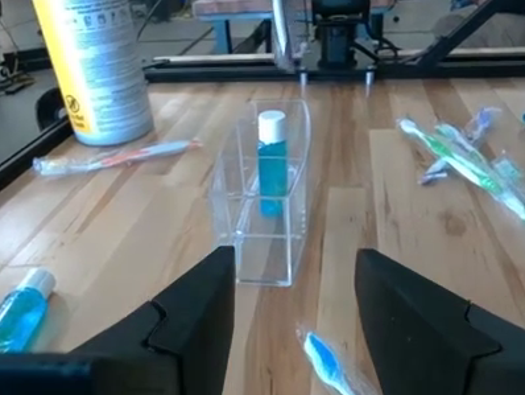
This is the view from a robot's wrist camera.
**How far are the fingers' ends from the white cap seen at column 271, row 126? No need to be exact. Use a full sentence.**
The distance from the fingertips to the white cap seen at column 271, row 126 is 0.26 m.

